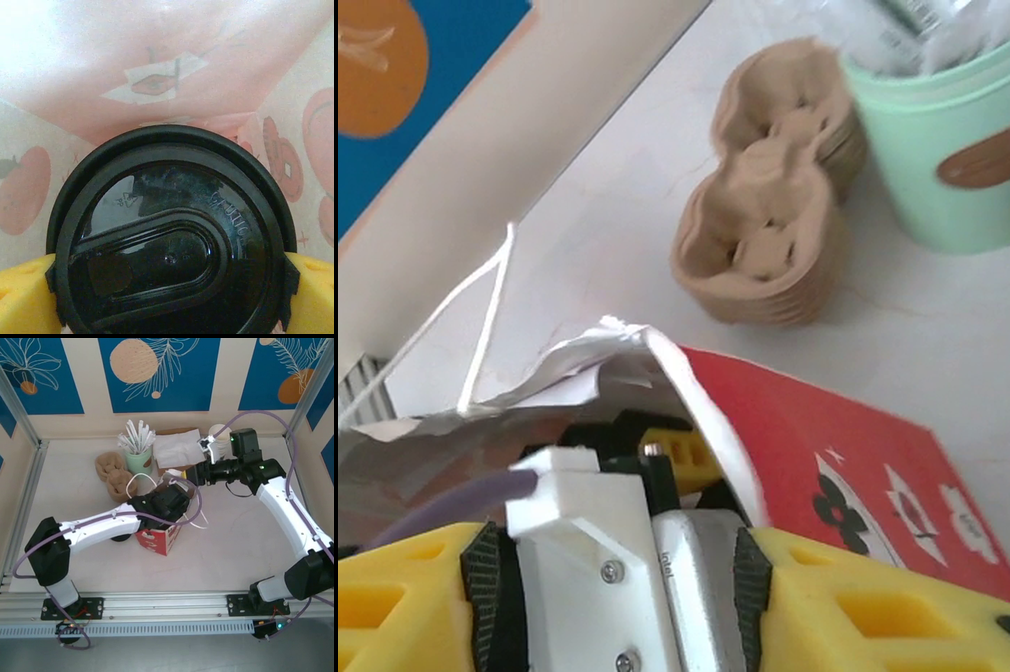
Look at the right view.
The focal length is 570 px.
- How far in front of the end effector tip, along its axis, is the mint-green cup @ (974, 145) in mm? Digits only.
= 252
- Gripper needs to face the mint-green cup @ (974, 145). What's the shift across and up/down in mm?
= right: 192, then up: 33
